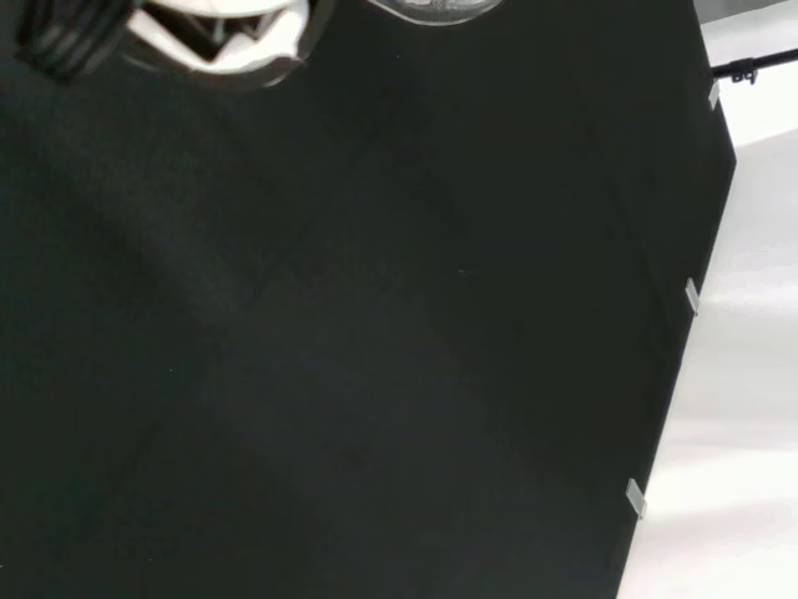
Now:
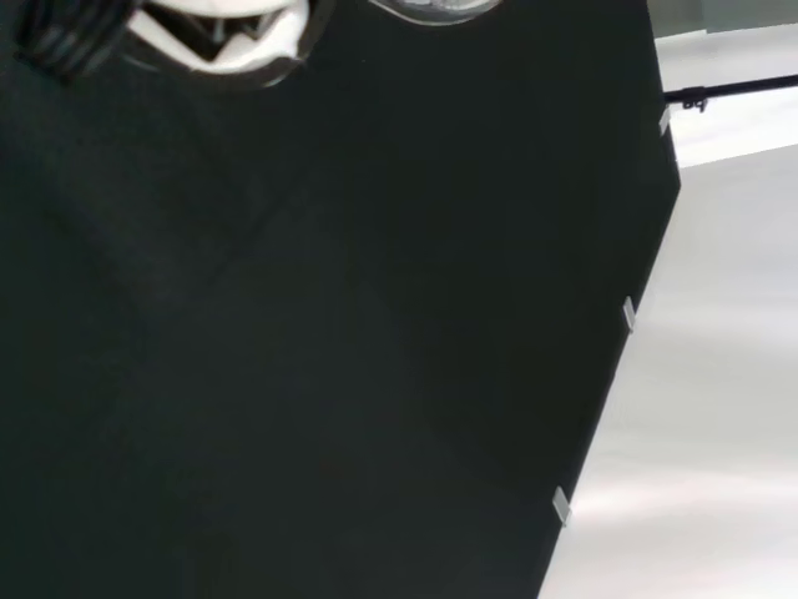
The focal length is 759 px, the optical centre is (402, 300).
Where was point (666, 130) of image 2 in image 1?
[716, 105]
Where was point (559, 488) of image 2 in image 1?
[631, 480]
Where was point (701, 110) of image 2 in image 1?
[751, 82]
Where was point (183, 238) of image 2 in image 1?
[230, 246]
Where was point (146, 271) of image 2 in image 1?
[196, 280]
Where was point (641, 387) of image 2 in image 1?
[710, 372]
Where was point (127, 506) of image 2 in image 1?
[193, 515]
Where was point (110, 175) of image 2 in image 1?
[154, 187]
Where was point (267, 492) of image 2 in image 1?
[331, 496]
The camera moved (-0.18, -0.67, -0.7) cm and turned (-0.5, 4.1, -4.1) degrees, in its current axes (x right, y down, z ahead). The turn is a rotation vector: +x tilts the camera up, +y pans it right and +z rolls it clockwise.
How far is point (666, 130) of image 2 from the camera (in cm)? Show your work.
Same point in image 1: (716, 105)
Lens distortion: small
Without the rotation = (716, 105) rotated by (0.5, -4.1, 4.1) degrees = (668, 124)
Disparity in y = 124 - 130 = -6 px, too small to triangulate
Depth: about 98.4 cm
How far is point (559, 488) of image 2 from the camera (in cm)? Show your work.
Same point in image 1: (631, 480)
Lens distortion: small
Without the rotation = (631, 480) rotated by (0.5, -4.1, 4.1) degrees = (560, 484)
Disparity in y = 484 - 488 = -4 px, too small to triangulate
Depth: about 73.7 cm
